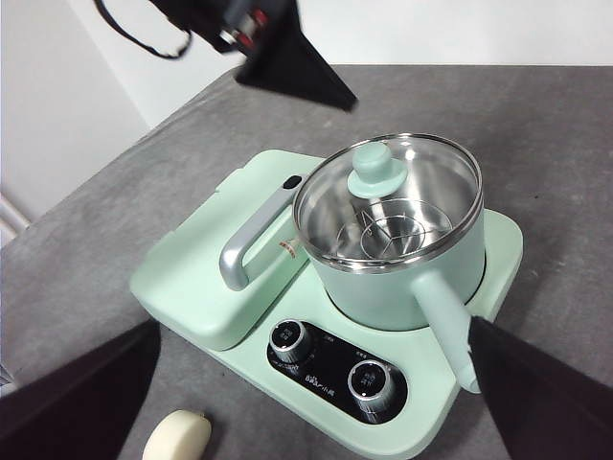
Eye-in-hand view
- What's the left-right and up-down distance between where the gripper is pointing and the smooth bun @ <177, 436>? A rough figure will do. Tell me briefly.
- Slide 119 mm to the left and 232 mm down.
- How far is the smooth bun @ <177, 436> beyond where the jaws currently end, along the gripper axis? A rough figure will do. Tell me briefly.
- Approximately 182 mm.
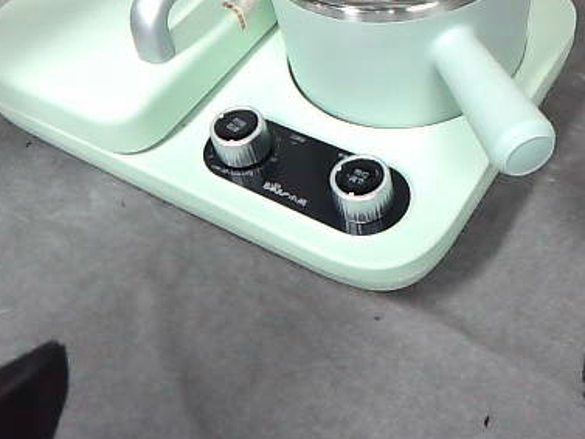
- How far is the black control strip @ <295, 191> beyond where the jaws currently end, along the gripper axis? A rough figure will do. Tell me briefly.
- Approximately 264 mm.
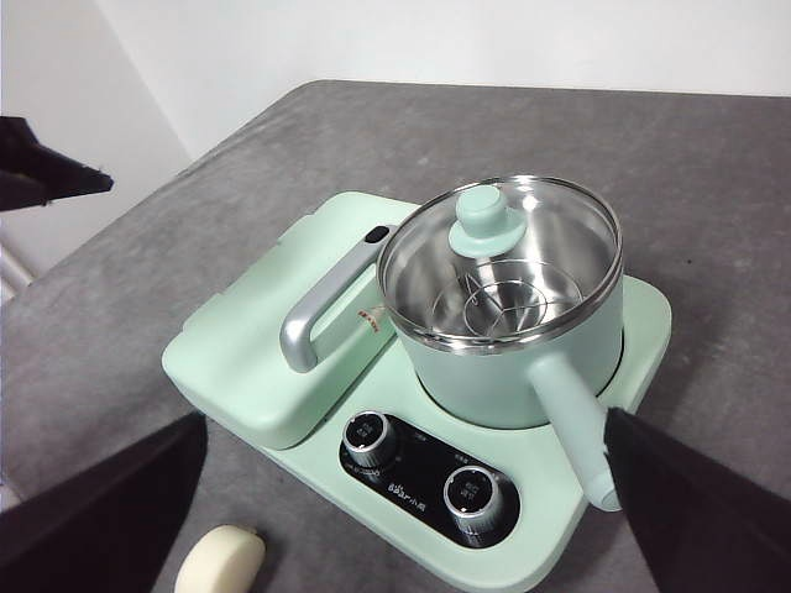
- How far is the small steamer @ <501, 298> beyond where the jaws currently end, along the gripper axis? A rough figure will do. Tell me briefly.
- Approximately 252 mm.
